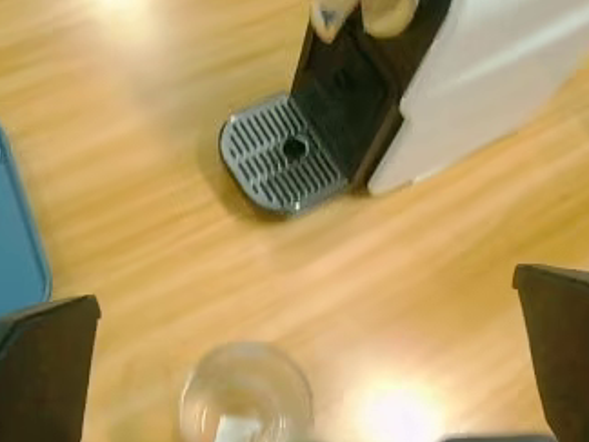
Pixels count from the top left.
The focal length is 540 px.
3D distance between the spot at pixel [146, 66] and the spot at pixel [477, 259]	29.9 centimeters.
the spot at pixel [166, 157] depth (from camera)	41.7 centimeters.
real distance the spot at pixel [453, 337] to the spot at pixel [509, 271]	7.9 centimeters.
the spot at pixel [509, 271] camera distance	43.8 centimeters.
